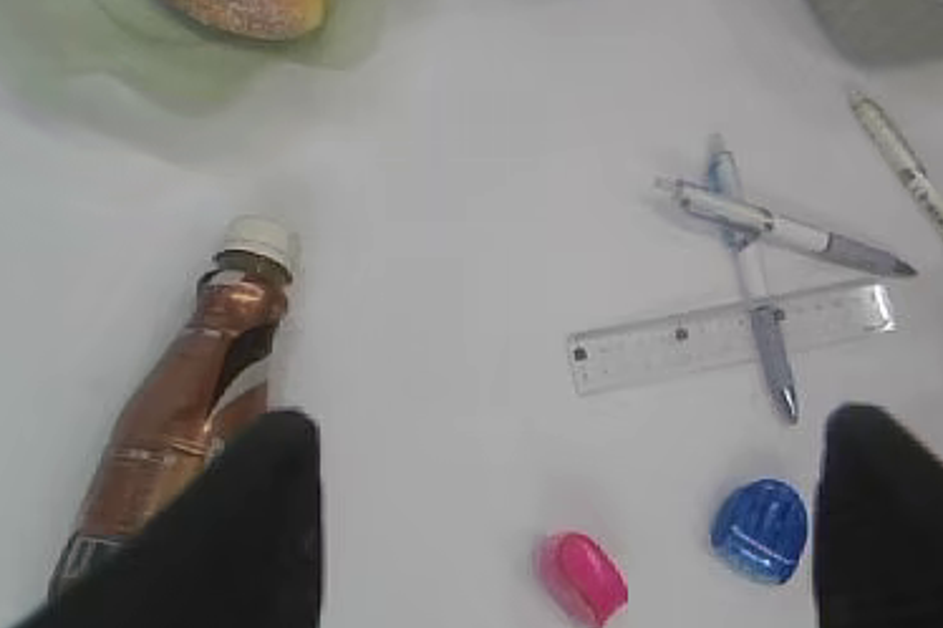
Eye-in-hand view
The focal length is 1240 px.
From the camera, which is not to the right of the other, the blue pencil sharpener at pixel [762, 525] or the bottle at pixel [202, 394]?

the bottle

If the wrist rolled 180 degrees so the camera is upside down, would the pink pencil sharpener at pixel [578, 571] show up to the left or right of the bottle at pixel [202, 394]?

left

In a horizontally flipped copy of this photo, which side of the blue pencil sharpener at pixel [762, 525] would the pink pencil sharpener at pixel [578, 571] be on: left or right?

right

